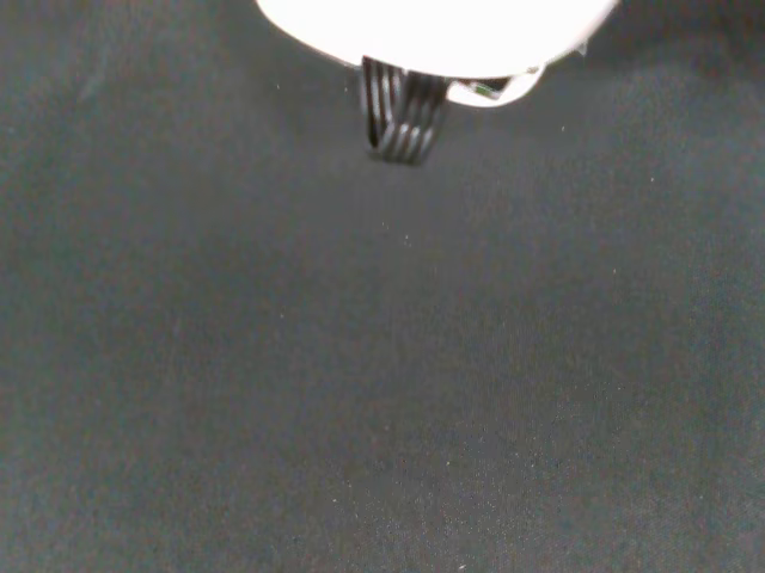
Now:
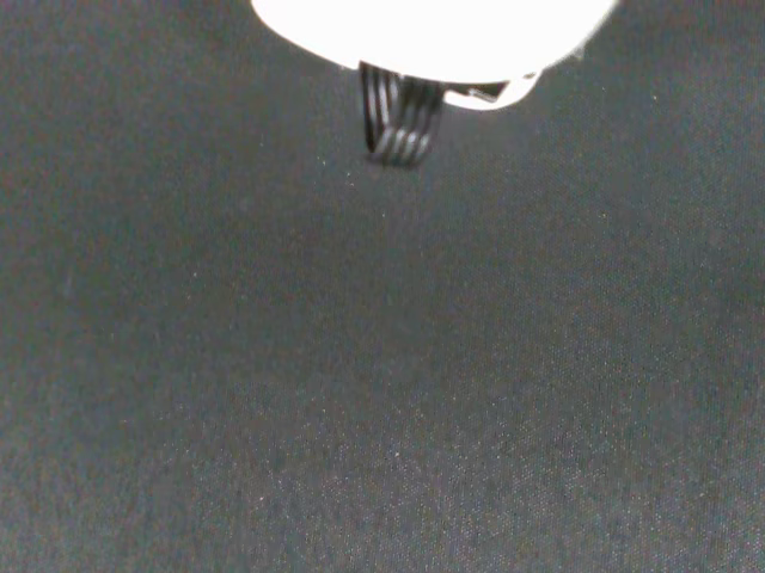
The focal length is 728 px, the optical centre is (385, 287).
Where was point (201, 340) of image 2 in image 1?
[284, 370]
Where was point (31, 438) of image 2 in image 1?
[141, 451]
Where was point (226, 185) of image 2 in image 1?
[306, 245]
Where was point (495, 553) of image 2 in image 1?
[529, 549]
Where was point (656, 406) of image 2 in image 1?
[661, 426]
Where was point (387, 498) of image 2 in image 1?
[438, 502]
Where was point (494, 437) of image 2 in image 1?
[527, 451]
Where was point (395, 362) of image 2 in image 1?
[444, 388]
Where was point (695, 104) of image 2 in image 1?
[685, 184]
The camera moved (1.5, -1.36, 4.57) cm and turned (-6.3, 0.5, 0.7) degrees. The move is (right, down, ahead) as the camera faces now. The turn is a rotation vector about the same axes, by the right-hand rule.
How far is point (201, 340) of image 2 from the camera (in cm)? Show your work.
Same point in image 1: (284, 370)
Lens distortion: small
Corrected for the turn = (284, 370) rotated by (6.3, -0.5, -0.7) degrees = (279, 291)
Parallax in x = 279 - 201 = 78 px
Pixels from centre = 279 - 385 = -106 px
Depth = (focal length * move right - pixels from centre * move ahead) / parallax = (728 * 1.5 - (-106) * 4.57) / 78 = (1092 - (-484.42)) / 78 = 1576.42 / 78 = 20.2 cm
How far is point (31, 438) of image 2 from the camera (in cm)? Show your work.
Same point in image 1: (141, 451)
Lens distortion: small
Corrected for the turn = (141, 451) rotated by (6.3, -0.5, -0.7) degrees = (140, 372)
Parallax in x = 140 - 31 = 109 px
Pixels from centre = 140 - 385 = -245 px
Depth = (focal length * move right - pixels from centre * move ahead) / parallax = (728 * 1.5 - (-245) * 4.57) / 109 = (1092 - (-1119.65)) / 109 = 2211.65 / 109 = 20.3 cm
